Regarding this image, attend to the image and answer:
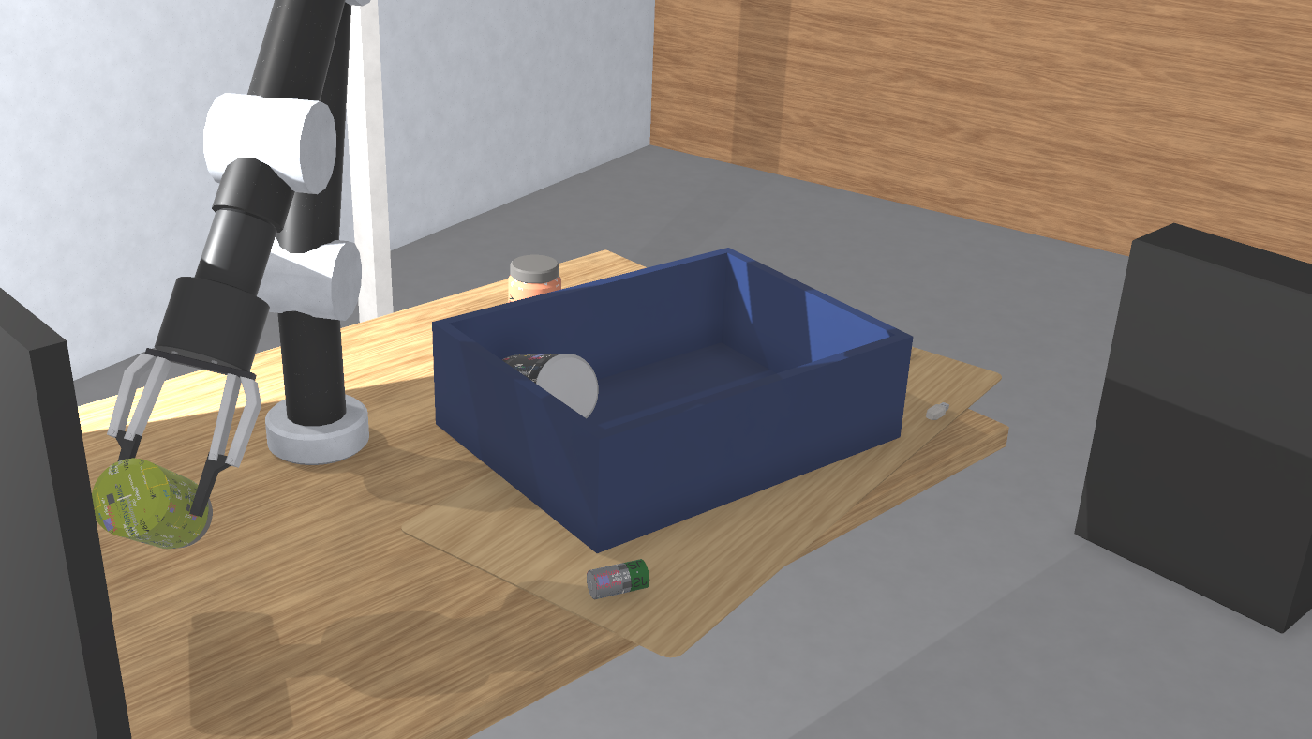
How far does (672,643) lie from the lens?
1.174 m

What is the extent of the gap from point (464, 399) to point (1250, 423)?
1.834 meters

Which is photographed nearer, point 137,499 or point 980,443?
point 137,499

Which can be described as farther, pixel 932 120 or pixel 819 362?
pixel 932 120

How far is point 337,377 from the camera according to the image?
1.415 meters

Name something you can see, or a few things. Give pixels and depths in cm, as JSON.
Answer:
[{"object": "plug", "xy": [937, 411], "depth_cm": 154.8}]

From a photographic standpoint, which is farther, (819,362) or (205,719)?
(819,362)

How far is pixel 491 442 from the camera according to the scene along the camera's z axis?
4.617ft

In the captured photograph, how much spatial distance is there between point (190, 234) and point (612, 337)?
2469 millimetres

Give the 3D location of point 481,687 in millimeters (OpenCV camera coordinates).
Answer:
(-139, 253, 1117)

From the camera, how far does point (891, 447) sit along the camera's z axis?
58.75 inches

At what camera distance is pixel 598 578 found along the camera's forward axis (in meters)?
1.215

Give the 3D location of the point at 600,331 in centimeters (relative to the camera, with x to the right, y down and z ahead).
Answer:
(-6.3, -4.3, 158.0)

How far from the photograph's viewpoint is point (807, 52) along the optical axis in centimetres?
500.6

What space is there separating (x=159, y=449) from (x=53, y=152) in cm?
218.2

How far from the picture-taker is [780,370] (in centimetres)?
163.0

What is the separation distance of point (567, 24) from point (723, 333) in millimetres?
3394

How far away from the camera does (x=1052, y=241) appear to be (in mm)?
4715
